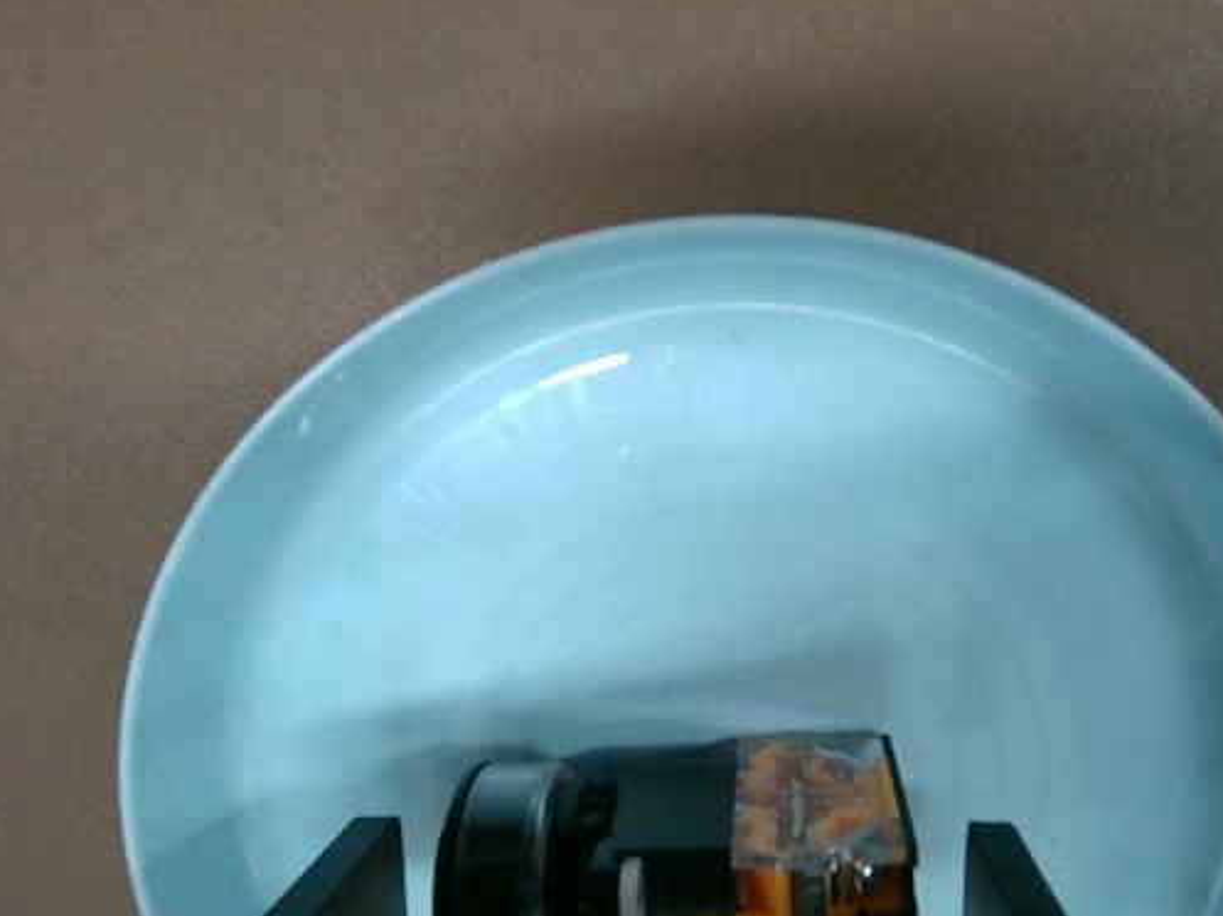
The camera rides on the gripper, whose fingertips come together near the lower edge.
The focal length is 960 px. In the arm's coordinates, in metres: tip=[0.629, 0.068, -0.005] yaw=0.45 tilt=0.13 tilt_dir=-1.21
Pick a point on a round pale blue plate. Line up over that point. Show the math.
Round pale blue plate: pixel (687, 405)
Where the gripper would land: (683, 873)
Gap right in the picture: about 0.004 m
Gap up in the picture: about 0.081 m
Picture right, in the arm's axes = (cos(yaw), sin(yaw)) = (cos(0.45), sin(0.45)) = (0.900, 0.435)
Picture up, in the arm's axes = (-sin(yaw), cos(yaw)) = (-0.435, 0.900)
Move = gap right * picture right + gap up * picture up = 0.004 * (0.900, 0.435) + 0.081 * (-0.435, 0.900) = (-0.032, 0.075) m
New position = tip + move = (0.629, 0.068) + (-0.032, 0.075) = (0.597, 0.143) m
Length of the move = sqrt((-0.032)^2 + 0.075^2) = 0.082 m
Lined up before the move (within 0.02 m)? 0.082 >= 0.02, so no
